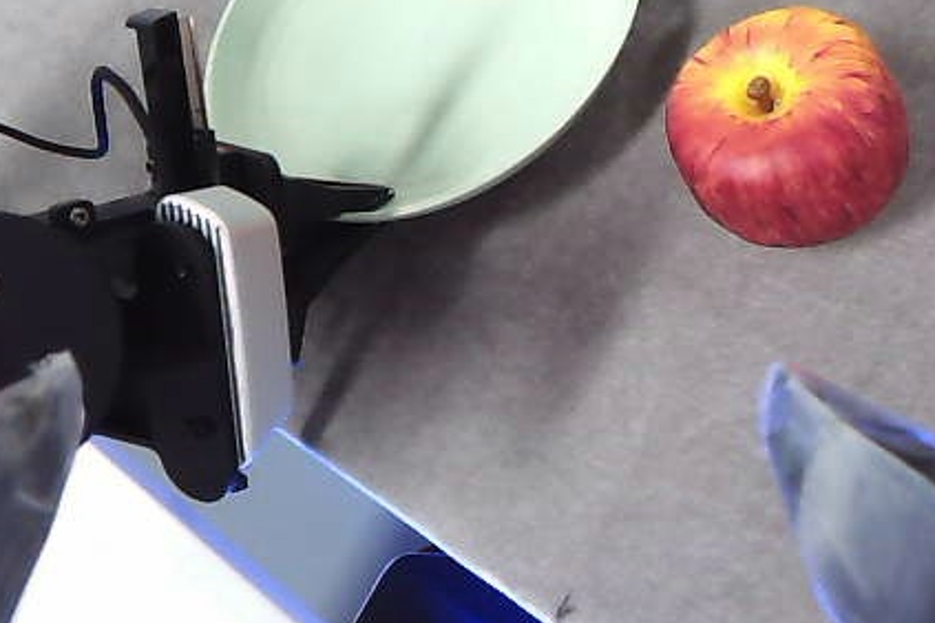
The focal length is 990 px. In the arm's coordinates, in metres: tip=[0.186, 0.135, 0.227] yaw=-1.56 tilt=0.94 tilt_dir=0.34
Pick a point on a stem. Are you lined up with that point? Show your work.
Stem: pixel (761, 89)
Spot straight below the gripper: (709, 595)
Gap right in the image ≈ 0.044 m
Gap up in the image ≈ 0.134 m
Image right, in the arm's axes = (cos(yaw), sin(yaw)) = (cos(-1.56), sin(-1.56)) = (0.011, -1.000)
Image up, in the arm's axes = (-sin(yaw), cos(yaw)) = (1.000, 0.011)
Move = gap right × image right + gap up × image up = 0.044 × (0.011, -1.000) + 0.134 × (1.000, 0.011) = (0.134, -0.043) m
Target = tip + move = (0.186, 0.135) + (0.134, -0.043) = (0.320, 0.092) m
Distance to move = √(0.134² + (-0.043)²) = 0.141 m
Lined up (within 0.02 m)? 0.141 ≥ 0.02, so no
